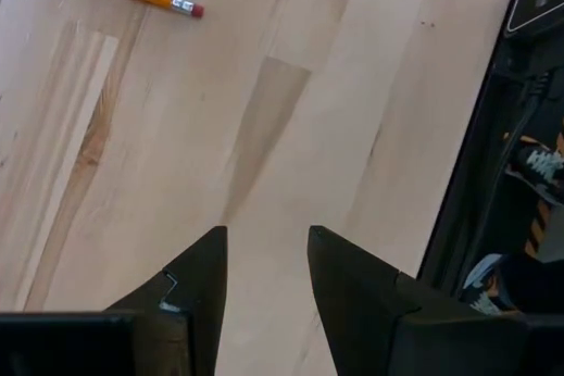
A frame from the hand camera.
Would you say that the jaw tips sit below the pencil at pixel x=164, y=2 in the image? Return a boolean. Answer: True
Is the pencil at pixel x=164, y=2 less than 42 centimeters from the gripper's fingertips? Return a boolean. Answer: True
